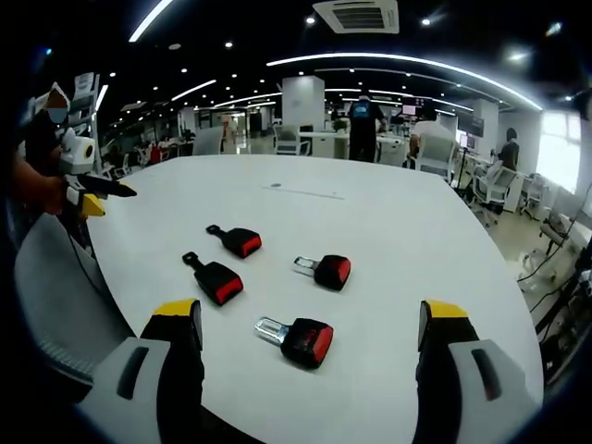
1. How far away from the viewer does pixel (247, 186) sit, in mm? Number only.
738
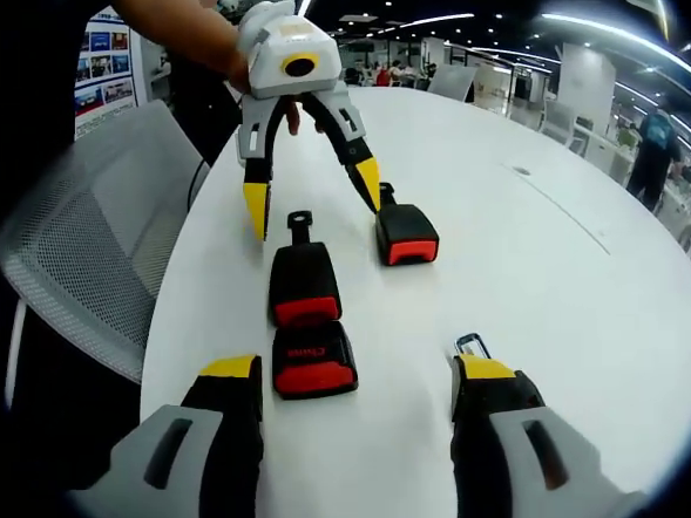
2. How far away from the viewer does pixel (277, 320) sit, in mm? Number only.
173
